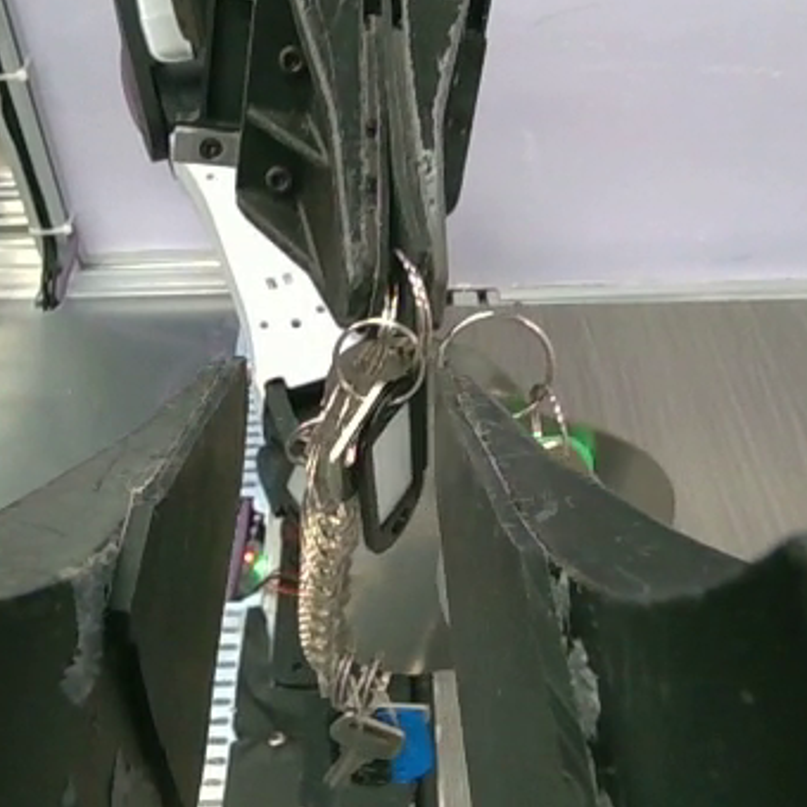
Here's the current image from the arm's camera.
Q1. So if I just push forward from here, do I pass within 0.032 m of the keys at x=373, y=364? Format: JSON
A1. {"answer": true}

